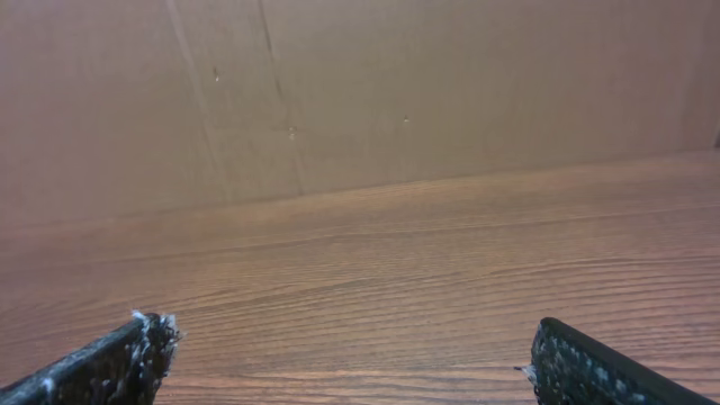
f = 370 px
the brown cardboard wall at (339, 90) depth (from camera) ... 57.6 cm.
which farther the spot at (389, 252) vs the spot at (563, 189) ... The spot at (563, 189).
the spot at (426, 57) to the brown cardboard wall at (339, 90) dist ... 14.2 cm.
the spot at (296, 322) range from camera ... 36.5 cm.
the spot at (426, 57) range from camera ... 54.5 cm.
